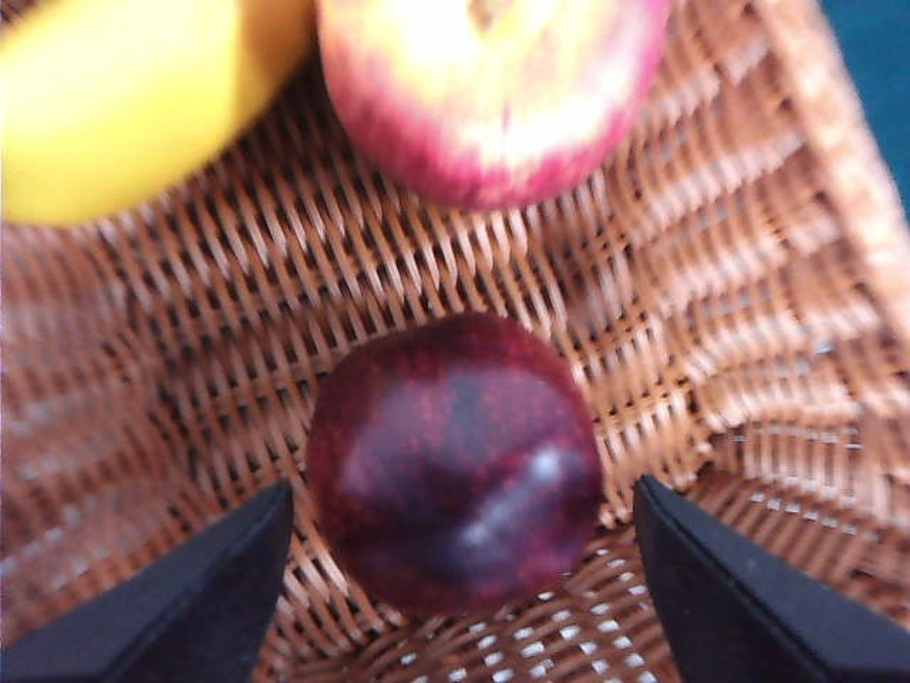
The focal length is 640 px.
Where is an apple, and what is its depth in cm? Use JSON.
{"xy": [452, 463], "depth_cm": 11.1}
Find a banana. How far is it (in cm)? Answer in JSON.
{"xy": [124, 93], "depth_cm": 11.9}
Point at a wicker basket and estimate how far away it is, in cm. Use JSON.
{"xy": [718, 283], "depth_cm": 16.1}
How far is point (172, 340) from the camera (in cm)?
16.6
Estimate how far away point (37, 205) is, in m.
0.116
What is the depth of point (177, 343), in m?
0.166
